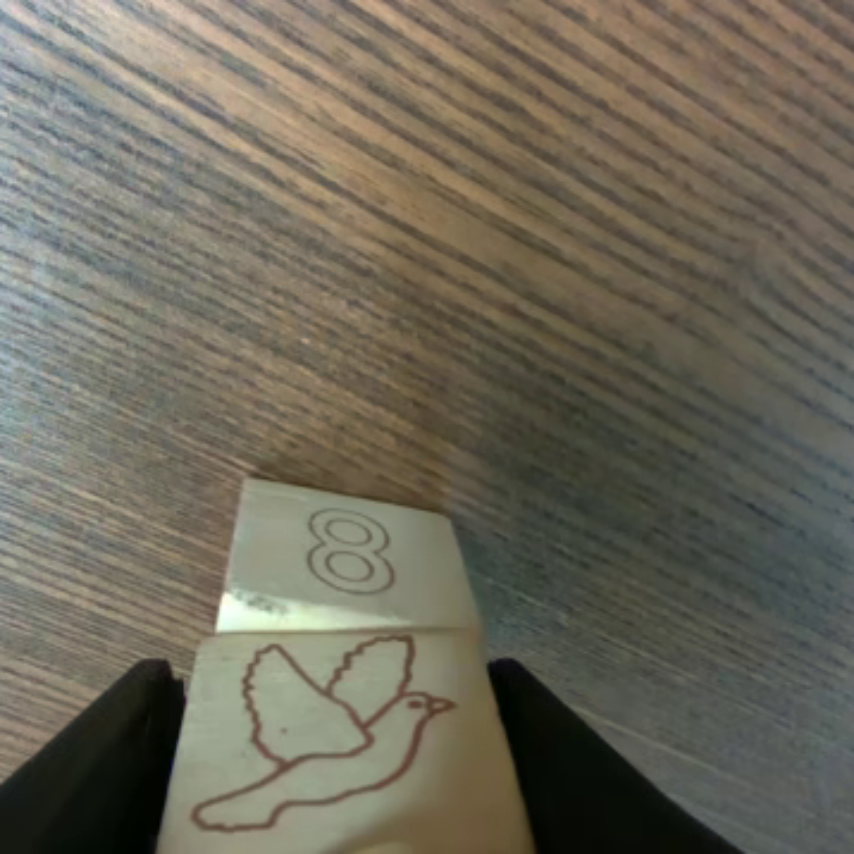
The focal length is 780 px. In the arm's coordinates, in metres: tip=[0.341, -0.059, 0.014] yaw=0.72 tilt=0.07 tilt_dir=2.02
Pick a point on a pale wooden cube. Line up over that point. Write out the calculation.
Pale wooden cube: pixel (344, 757)
Where the gripper would land: (328, 576)
Gap right in the picture ≈ 0.001 m
Gap up in the picture ≈ 0.014 m (measured in the arm's xy plane; from this camera angle, the point appears below the landing spot)
Picture right, in the arm's axes = (cos(yaw), sin(yaw)) = (cos(0.72), sin(0.72)) = (0.752, 0.659)
Picture up, in the arm's axes = (-sin(yaw), cos(yaw)) = (-0.659, 0.752)
Move = gap right × picture right + gap up × picture up = 0.001 × (0.752, 0.659) + 0.014 × (-0.659, 0.752) = (-0.008, 0.011) m
New position = tip + move = (0.341, -0.059) + (-0.008, 0.011) = (0.333, -0.048) m
Distance to move = √((-0.008)² + 0.011²) = 0.014 m
Lined up before the move (within 0.02 m)? 0.014 < 0.02, so yes
